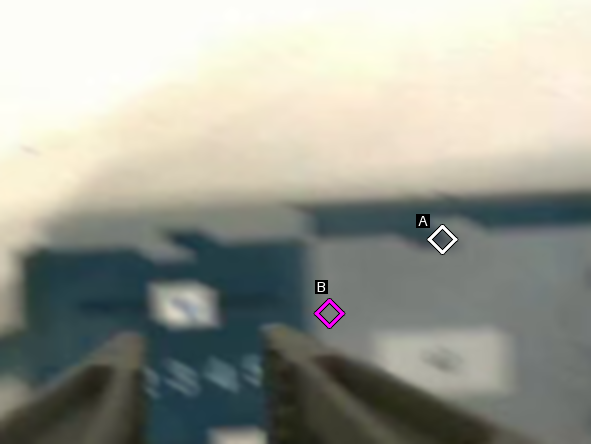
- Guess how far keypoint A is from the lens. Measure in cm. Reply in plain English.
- It's roughly 31.7 centimeters from the lens.
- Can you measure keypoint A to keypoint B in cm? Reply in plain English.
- ~5.1 centimeters
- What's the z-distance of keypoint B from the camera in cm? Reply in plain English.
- Estimated at 31.1 centimeters.
